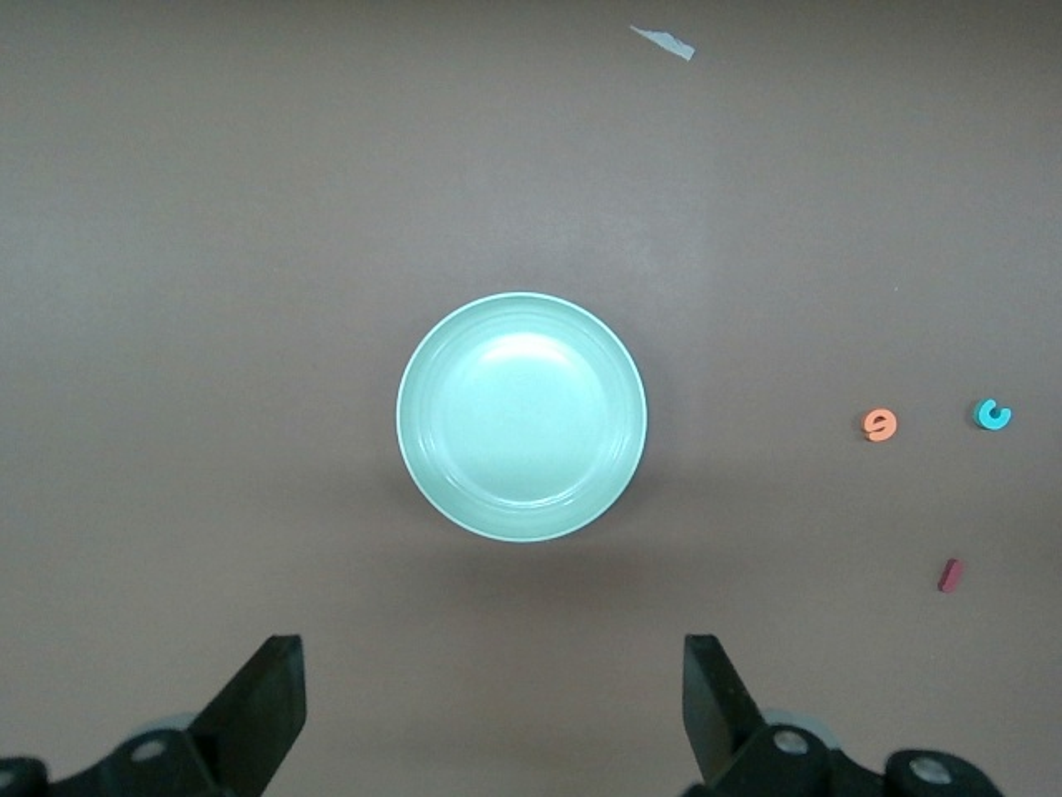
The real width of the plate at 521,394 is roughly 19.7 cm.
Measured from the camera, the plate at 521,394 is 52.7 cm away.
